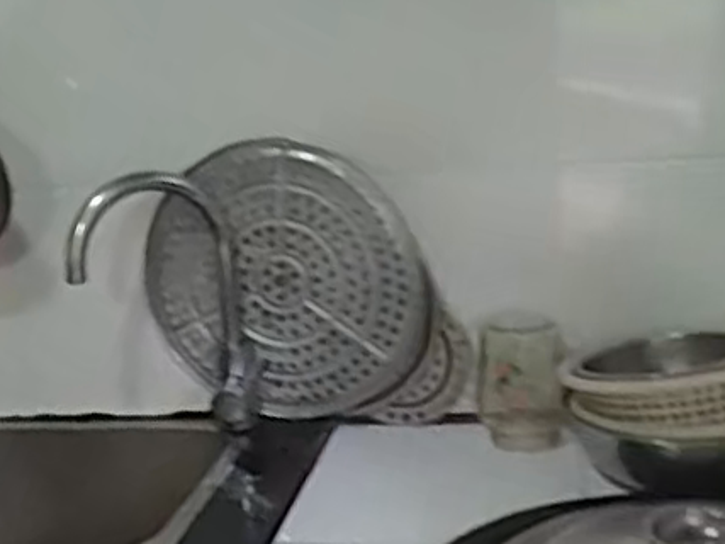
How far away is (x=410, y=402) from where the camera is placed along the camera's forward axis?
4.165 ft

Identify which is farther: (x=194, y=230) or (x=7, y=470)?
(x=7, y=470)

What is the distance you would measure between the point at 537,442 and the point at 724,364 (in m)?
0.258

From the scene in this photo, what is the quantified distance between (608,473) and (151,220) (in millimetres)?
603

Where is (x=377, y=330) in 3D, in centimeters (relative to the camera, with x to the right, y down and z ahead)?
(1.8, 7.0, 122.7)

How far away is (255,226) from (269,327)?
0.132 metres

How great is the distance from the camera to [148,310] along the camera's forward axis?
130.4 cm

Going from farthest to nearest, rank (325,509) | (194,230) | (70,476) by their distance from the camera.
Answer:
(70,476) > (194,230) > (325,509)

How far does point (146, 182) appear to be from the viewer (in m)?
1.209

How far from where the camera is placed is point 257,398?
1.289 metres

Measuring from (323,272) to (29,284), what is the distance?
40.6cm

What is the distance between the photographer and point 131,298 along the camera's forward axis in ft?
4.282

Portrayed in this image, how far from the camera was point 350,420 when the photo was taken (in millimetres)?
1275

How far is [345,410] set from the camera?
1282 mm

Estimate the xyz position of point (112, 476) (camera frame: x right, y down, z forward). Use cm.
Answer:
(-33.6, 27.6, 139.0)

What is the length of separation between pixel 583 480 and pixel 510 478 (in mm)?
81

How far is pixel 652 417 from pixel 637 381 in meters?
0.036

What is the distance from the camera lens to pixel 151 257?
1.277 meters

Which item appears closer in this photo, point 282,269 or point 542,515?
point 542,515

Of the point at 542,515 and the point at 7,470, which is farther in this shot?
the point at 7,470

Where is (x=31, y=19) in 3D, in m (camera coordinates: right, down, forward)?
(-0.407, -0.310, 1.268)

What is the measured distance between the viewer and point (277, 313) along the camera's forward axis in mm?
1257

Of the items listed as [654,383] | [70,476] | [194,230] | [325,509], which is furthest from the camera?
[70,476]
